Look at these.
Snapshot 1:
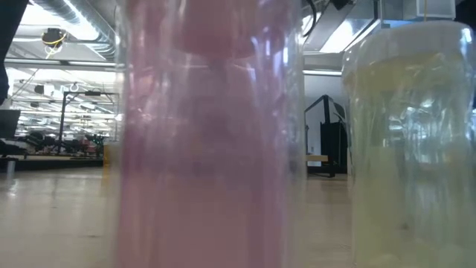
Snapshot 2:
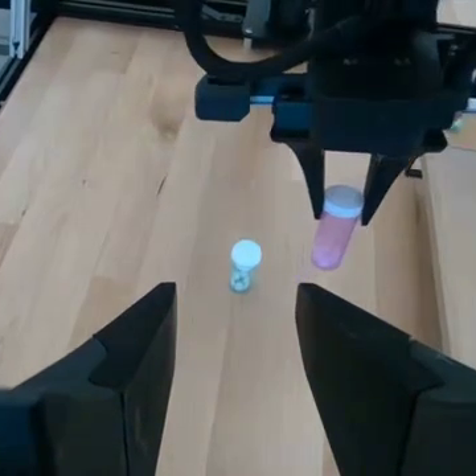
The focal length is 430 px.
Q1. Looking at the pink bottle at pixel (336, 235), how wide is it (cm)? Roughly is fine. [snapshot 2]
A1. From the image, the width of the pink bottle at pixel (336, 235) is estimated at 2 cm.

